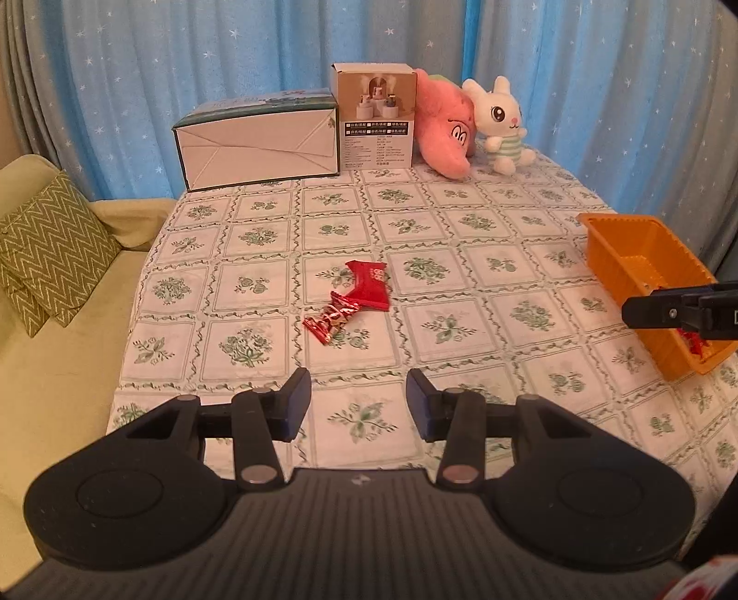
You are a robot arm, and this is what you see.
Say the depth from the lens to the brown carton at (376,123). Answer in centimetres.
The distance between the lens and the brown carton at (376,123) is 53.7 centimeters.
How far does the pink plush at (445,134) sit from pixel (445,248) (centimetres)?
The distance of pixel (445,248) from the pink plush at (445,134) is about 26.2 centimeters.
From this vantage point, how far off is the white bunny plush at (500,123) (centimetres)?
The range from the camera to the white bunny plush at (500,123) is 53.2 centimeters.
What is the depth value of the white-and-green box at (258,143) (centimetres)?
The white-and-green box at (258,143) is at a depth of 51.0 centimeters.
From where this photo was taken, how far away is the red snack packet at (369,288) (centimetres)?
Seen from the camera, the red snack packet at (369,288) lies at a depth of 35.1 centimeters.
